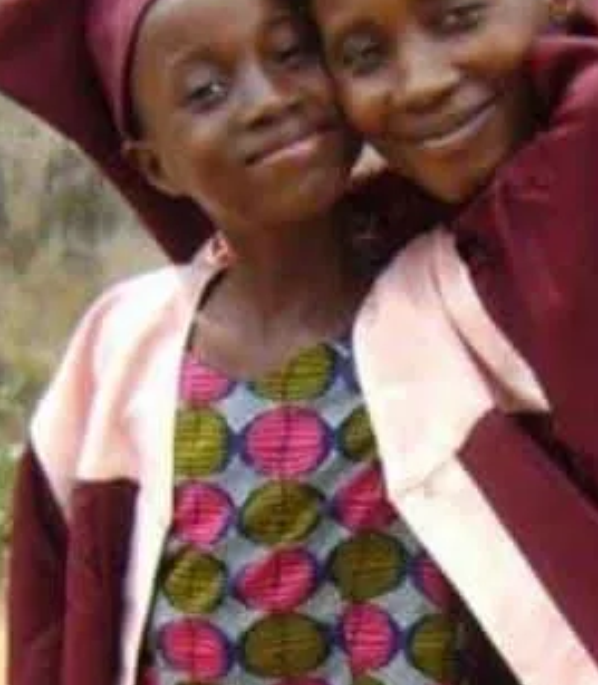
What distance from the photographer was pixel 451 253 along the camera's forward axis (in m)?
1.92

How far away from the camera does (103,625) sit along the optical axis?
2.04 metres

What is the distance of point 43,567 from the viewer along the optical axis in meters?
2.12

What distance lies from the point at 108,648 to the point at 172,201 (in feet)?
1.33

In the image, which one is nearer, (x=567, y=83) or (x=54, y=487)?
(x=567, y=83)

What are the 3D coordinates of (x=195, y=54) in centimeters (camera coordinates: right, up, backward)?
(-8, 23, -193)

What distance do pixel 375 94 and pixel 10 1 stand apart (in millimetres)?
377

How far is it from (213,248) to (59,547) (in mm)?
292

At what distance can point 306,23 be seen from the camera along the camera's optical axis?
1.93 meters

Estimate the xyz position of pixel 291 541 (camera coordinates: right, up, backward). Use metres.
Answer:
(-0.01, -0.16, -1.96)

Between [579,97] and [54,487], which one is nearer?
[579,97]

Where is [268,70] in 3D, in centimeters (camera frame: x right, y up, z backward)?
(-2, 21, -191)

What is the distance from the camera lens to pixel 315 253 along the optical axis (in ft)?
6.63

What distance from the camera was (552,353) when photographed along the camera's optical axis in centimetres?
179

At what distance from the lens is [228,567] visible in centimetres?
198

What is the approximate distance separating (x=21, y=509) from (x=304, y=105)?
0.47 m

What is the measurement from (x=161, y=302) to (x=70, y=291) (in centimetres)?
474

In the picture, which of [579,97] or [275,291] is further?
[275,291]

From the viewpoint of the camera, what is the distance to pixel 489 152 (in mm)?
1819

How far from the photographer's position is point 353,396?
1964mm

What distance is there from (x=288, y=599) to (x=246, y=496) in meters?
0.09
